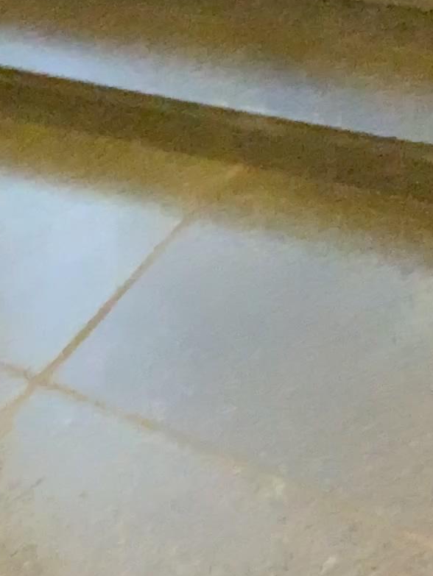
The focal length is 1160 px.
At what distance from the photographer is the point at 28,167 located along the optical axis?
7.87 ft

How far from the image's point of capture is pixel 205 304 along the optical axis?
6.75ft

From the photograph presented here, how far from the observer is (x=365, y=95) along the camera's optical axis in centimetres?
229

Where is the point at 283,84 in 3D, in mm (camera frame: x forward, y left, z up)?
(2328, -134, 411)

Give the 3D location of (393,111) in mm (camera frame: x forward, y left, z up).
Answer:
(2244, -343, 342)

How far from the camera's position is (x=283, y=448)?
180 cm

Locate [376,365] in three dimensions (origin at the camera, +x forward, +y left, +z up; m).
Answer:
(1.93, -0.26, -0.12)

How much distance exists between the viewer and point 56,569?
1656 mm

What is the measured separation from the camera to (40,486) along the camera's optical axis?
1.77 meters

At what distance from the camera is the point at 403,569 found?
1.64 meters

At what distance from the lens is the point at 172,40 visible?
96.7 inches

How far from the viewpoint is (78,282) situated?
2.12 m
